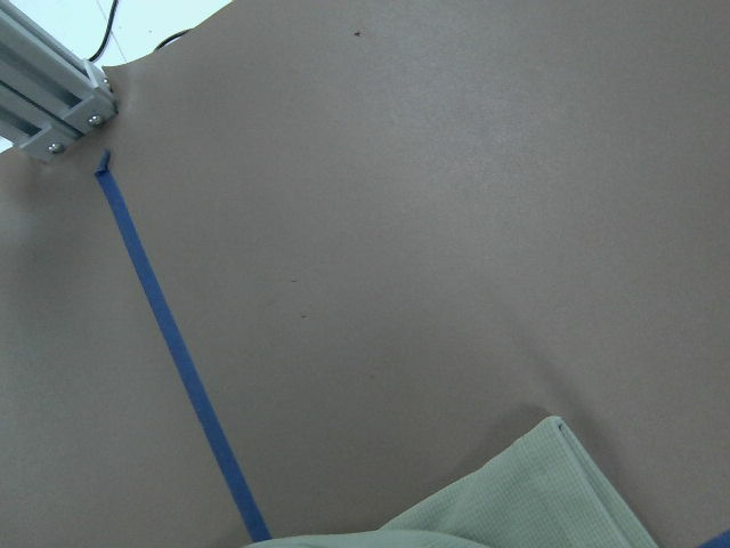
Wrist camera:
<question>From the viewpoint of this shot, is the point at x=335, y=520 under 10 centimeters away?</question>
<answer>no</answer>
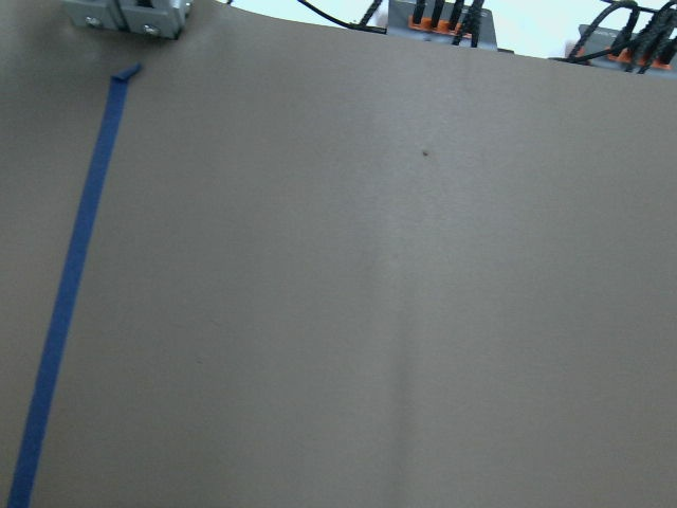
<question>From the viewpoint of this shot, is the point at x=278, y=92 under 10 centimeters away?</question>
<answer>no</answer>
